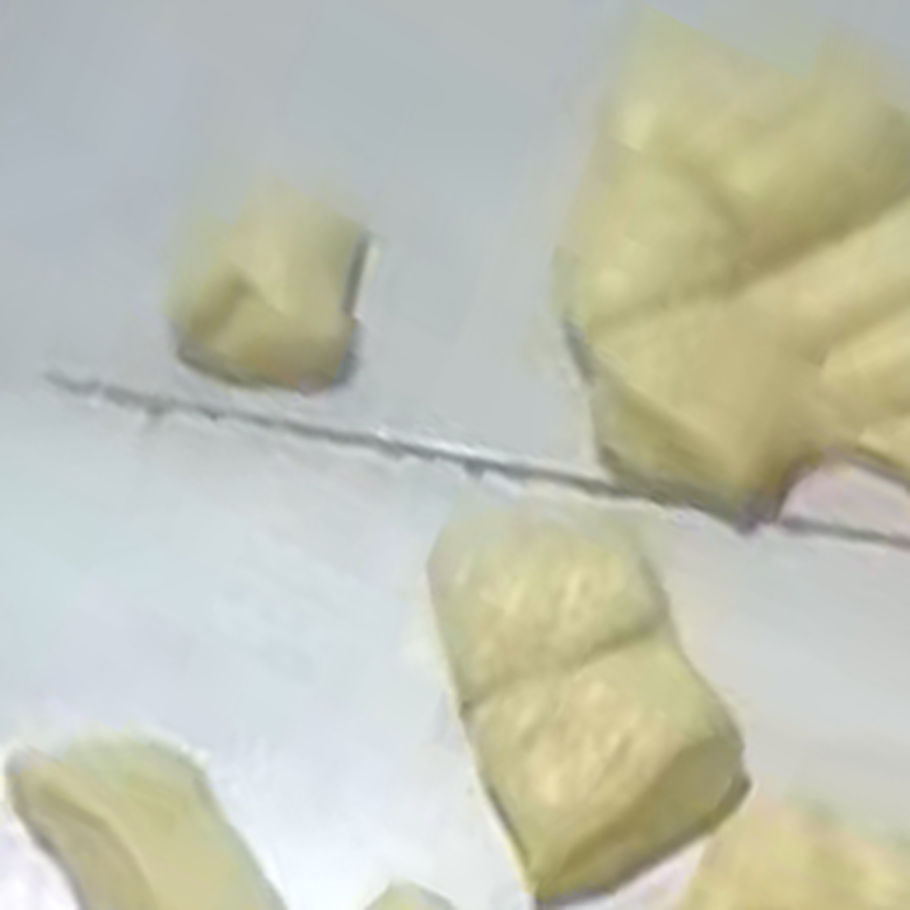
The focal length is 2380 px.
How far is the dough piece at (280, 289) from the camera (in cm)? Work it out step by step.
Opposite edges: (267, 186), (268, 390)
Actual size ≈ 4.4 cm
Apparent size = sqrt((268 - 267)^2 + (390 - 186)^2) = 204 px
Distance = focal length * actual size / apparent size = 2380 * 4.4 / 204 = 51.3 cm
